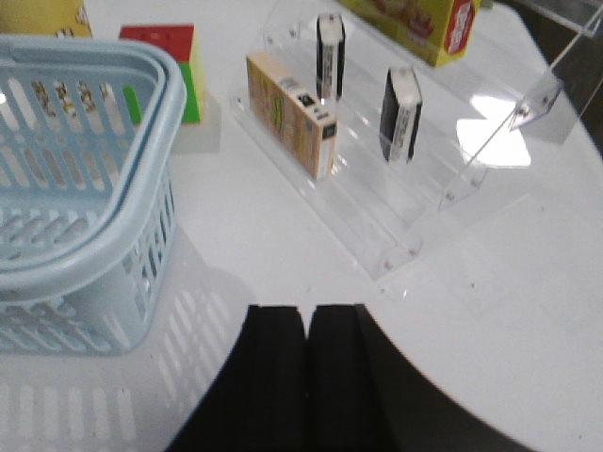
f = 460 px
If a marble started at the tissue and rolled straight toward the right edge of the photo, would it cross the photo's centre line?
no

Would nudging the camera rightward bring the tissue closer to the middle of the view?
yes

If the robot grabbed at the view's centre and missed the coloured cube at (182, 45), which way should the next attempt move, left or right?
left

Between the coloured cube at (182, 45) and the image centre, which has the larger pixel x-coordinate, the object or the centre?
the centre

